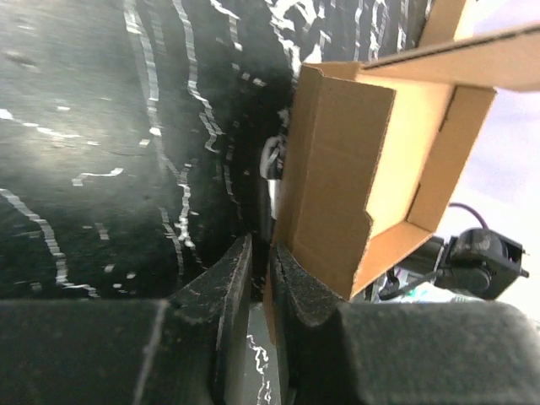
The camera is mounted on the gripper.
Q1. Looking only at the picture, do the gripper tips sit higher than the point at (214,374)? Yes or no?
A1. yes

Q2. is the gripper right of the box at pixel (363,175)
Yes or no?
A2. no

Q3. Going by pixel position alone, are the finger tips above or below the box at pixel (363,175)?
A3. below

